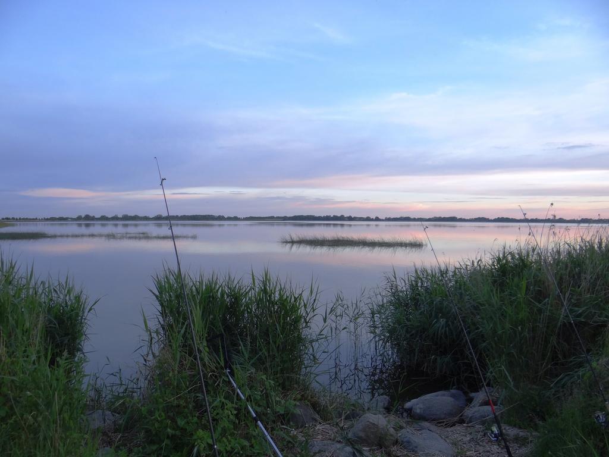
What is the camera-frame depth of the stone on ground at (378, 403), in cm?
650.4
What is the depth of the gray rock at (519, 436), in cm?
423.8
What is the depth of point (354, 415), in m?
5.379
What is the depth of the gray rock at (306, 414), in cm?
485.5
